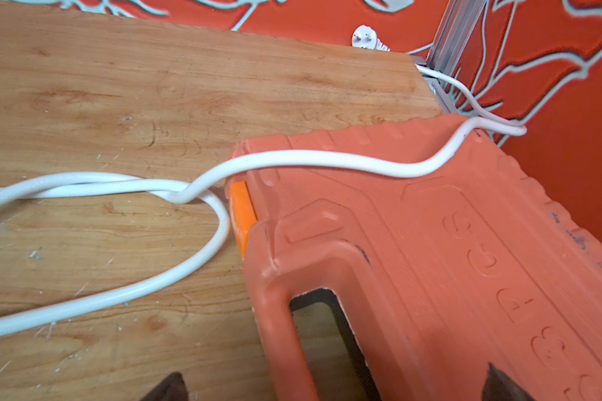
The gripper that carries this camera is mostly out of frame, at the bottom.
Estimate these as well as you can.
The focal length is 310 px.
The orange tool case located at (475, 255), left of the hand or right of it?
In this image, the orange tool case located at (475, 255) sits on the gripper's right.

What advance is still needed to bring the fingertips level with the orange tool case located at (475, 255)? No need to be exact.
The gripper's remaining advance to be level with the orange tool case located at (475, 255) is 7 cm.

